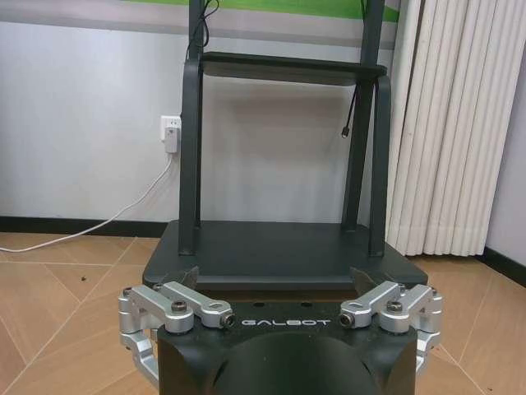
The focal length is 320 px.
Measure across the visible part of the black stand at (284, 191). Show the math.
Physical size: about 55.1 cm
Edges: (284, 58), (284, 289)
Size in pixels = 289 - 58 = 231 px
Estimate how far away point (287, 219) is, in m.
1.19
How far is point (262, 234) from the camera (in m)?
1.02
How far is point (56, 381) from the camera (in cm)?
53.5
